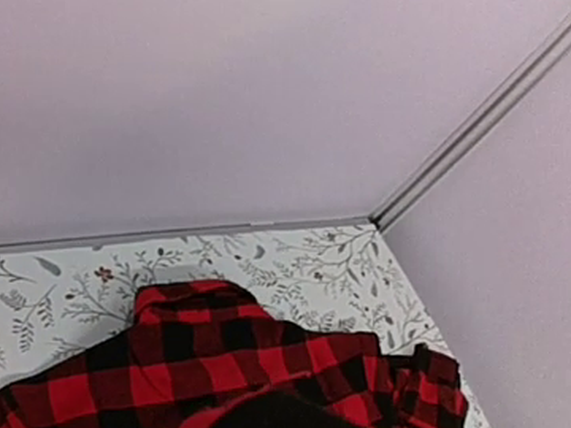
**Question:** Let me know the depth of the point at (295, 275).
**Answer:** 0.687m

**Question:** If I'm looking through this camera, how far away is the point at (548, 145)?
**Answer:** 0.736m

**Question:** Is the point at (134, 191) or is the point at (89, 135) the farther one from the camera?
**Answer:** The point at (134, 191)

